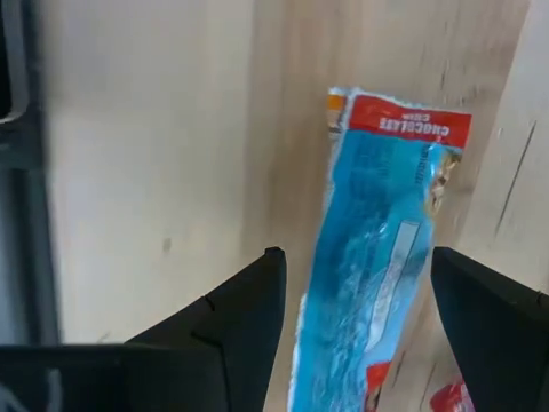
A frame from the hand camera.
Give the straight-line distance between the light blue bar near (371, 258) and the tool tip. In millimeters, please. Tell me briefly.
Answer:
The light blue bar near (371, 258) is located 11 mm from the end effector's fingertips.
